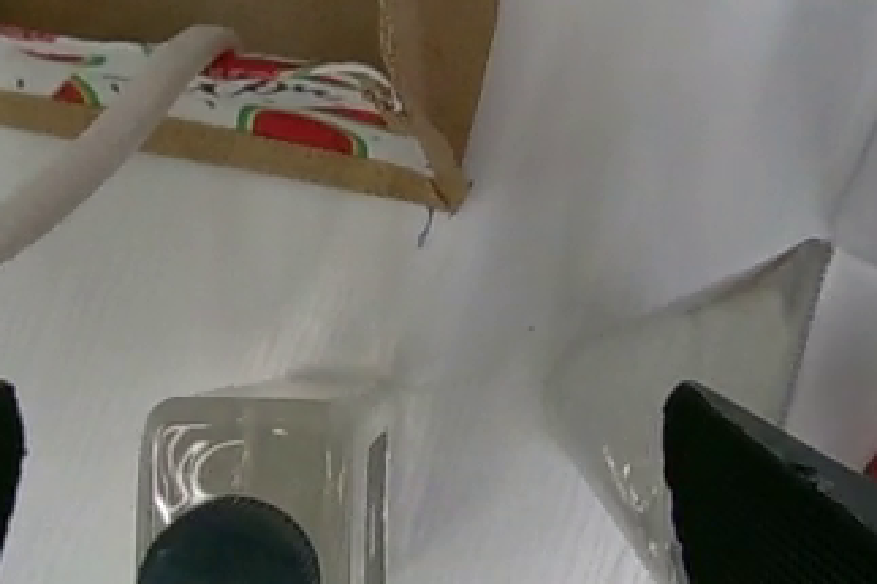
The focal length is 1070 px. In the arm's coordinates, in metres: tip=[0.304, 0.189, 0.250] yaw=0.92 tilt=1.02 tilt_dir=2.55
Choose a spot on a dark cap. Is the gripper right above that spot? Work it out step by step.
Dark cap: at (251, 579)
Going straight down, the gripper lands at: (398, 403)
Offset right in the picture ≈ -0.021 m
Offset up in the picture ≈ -0.034 m
Picture right, in the arm's axes = (cos(yaw), sin(yaw)) = (cos(0.92), sin(0.92)) = (0.606, 0.796)
Picture up, in the arm's axes = (-sin(yaw), cos(yaw)) = (-0.796, 0.606)
Move = offset right × picture right + offset up × picture up = -0.021 × (0.606, 0.796) + (-0.034) × (-0.796, 0.606) = (0.014, -0.037) m
Goal = tip + move = (0.304, 0.189) + (0.014, -0.037) = (0.318, 0.152) m
Length of the move = √(0.014² + (-0.037)²) = 0.040 m
Lined up (within 0.02 m)? 0.040 ≥ 0.02, so no
